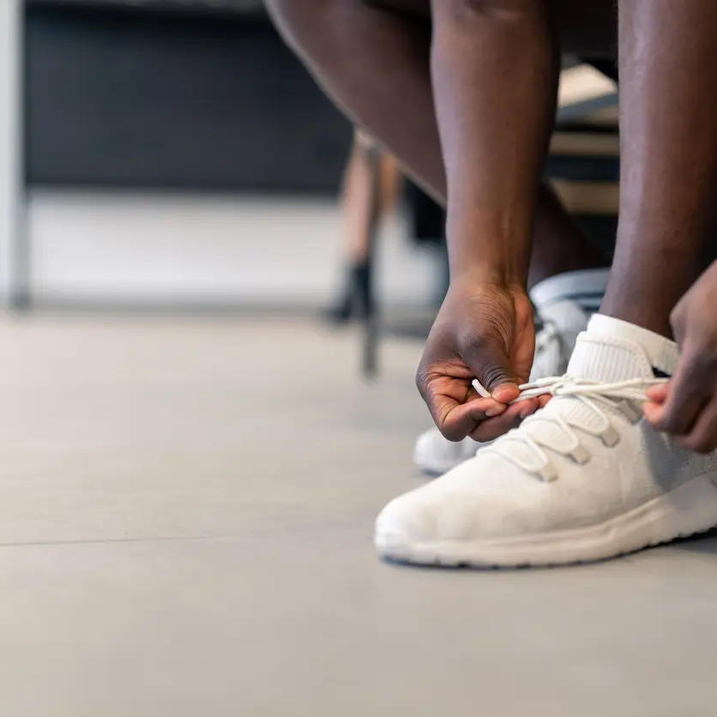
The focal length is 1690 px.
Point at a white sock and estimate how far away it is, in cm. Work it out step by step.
Pixel: (641, 338)
Opposite edges: (593, 317), (676, 360)
Apparent span = √((676 - 593)² + (360 - 317)²) = 93 px
True span ≈ 6.9 cm
Depth = focal length × true span / apparent span = 1690 × 6.9 / 93 = 125.4 cm
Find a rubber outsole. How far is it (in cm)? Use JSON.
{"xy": [598, 539], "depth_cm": 122.9}
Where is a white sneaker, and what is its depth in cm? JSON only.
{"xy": [572, 473], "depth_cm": 122.7}
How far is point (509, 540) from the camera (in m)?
1.20
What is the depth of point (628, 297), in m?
1.24
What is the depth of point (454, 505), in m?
1.20
